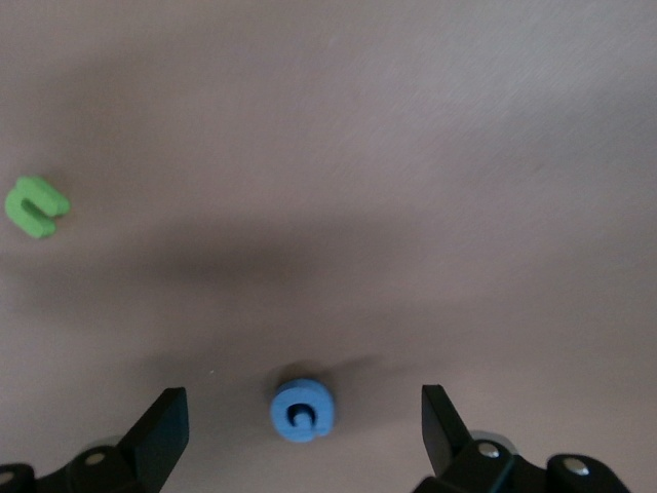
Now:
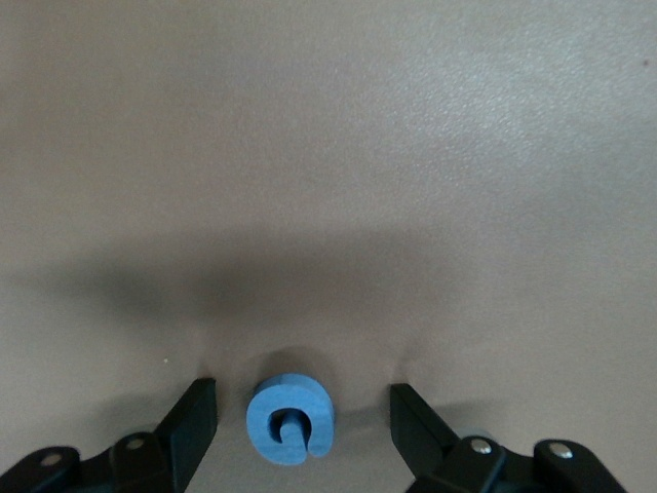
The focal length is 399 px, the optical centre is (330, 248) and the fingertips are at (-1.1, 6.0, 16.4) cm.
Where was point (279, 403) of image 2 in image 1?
[294, 400]
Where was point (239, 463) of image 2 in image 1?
[266, 441]
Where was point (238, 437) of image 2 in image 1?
[264, 422]
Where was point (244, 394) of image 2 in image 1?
[268, 393]
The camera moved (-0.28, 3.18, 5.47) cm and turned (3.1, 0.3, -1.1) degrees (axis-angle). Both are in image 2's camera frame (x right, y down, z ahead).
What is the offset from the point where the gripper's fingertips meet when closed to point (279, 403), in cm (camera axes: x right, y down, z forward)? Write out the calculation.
Match in image 1: (294, 400)
Lens distortion: small
Corrected for the turn = (294, 400) rotated by (-3.1, -0.3, 1.1) degrees = (288, 425)
Shift in y = 425 − 403 = 22 px
Pixels from centre = 425 − 248 = 177 px
Depth = (focal length × move down − pixels from centre × move ahead) / shift = (399 × 3.18 − 177 × 5.47) / 22 = (1268.82 − 968.19) / 22 = 300.63 / 22 = 13.7 cm
Right of the camera = (x − centre x) × depth / focal length = (279 − 330) × 13.7 / 399 = -1.8 cm
Down from the camera = (y − centre y) × depth / focal length = (403 − 248) × 13.7 / 399 = 5.3 cm
From the fingertips = (right, down, depth) − fingertips = (-1.8, 5.3, 13.7) − (-1.1, 6.0, 16.4) = (-0.7, -0.7, -2.7) cm
Would closing now pinch that exact spot? maybe
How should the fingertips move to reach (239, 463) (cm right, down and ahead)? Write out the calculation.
Match in image 1: (266, 441)
Lens distortion: small
Corrected for the turn = (266, 441) rotated by (-3.1, -0.3, 1.1) degrees = (258, 467)
Shift in x = 258 − 239 = 19 px
Pixels from centre = 258 − 330 = -72 px
Depth = (focal length × move right − pixels from centre × move ahead) / shift = (399 × (-0.28) − (-72) × 5.47) / 19 = (-111.72 − (-393.84)) / 19 = 282.12 / 19 = 14.8 cm
Right of the camera = (x − centre x) × depth / focal length = (239 − 330) × 14.8 / 399 = -3.4 cm
Down from the camera = (y − centre y) × depth / focal length = (463 − 248) × 14.8 / 399 = 8.0 cm
From the fingertips = (right, down, depth) − fingertips = (-3.4, 8.0, 14.8) − (-1.1, 6.0, 16.4) = (-2.3, 2.0, -1.6) cm
Would closing now pinch that exact spot? no
